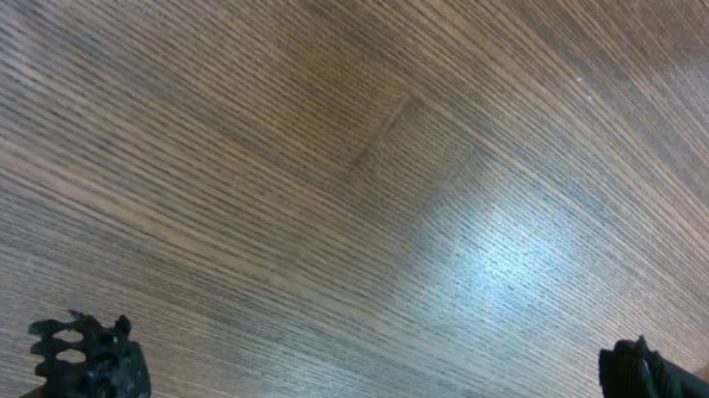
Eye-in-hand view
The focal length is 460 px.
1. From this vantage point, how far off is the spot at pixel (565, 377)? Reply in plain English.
The range from the camera to the spot at pixel (565, 377) is 25.3cm.
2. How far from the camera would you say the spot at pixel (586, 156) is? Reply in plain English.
From the viewpoint of this photo, the spot at pixel (586, 156) is 20.2cm away.
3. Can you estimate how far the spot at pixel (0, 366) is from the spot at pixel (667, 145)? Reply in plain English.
As the crow flies, the spot at pixel (667, 145) to the spot at pixel (0, 366) is 29.7cm.
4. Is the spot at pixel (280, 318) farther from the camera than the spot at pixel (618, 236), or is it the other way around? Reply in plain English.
Of the spot at pixel (280, 318) and the spot at pixel (618, 236), the more remote from the camera is the spot at pixel (618, 236).
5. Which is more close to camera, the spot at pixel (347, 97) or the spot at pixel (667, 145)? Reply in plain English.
The nearer to the camera, of the spot at pixel (347, 97) and the spot at pixel (667, 145), is the spot at pixel (347, 97).
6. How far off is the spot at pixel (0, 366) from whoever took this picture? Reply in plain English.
The spot at pixel (0, 366) has a depth from the camera of 17.1cm.
